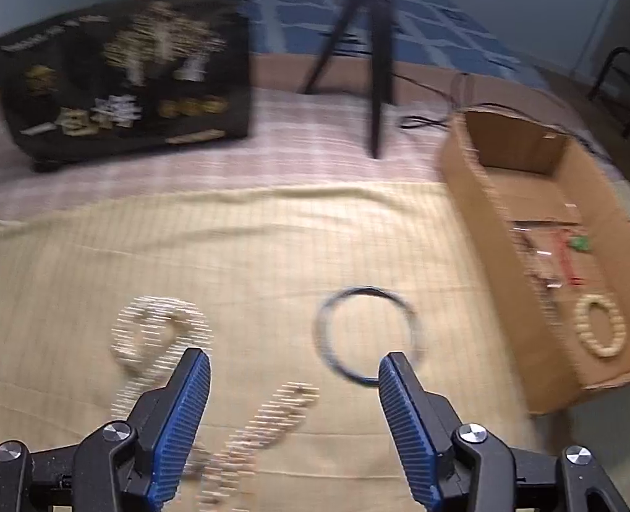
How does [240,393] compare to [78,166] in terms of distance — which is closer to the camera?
[240,393]

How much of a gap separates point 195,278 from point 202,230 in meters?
0.04

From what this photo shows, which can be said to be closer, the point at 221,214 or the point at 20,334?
the point at 20,334

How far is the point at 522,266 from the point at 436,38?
0.63 meters

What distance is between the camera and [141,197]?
284mm

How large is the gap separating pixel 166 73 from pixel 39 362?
24.5 centimetres

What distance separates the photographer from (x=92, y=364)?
203 mm

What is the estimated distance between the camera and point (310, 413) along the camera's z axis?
0.683 ft

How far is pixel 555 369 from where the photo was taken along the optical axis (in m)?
0.19

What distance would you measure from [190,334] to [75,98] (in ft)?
0.74

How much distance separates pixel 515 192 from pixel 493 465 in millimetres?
339

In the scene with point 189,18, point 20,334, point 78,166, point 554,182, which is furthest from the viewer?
point 554,182

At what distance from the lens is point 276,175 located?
320mm

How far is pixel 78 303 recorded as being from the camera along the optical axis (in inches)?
8.83

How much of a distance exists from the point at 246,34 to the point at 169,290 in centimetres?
21.3

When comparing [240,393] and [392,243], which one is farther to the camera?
[392,243]

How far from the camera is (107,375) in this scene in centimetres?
20.2

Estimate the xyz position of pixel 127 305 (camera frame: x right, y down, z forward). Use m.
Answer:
(-0.124, 0.033, 0.231)

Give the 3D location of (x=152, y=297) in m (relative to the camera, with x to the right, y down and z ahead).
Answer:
(-0.108, 0.027, 0.237)

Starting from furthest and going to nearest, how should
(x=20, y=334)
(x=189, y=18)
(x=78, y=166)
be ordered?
1. (x=78, y=166)
2. (x=189, y=18)
3. (x=20, y=334)

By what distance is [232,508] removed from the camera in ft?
0.56

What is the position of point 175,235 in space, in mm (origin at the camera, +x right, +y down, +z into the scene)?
(-102, -15, 267)

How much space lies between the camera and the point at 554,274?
0.946 ft
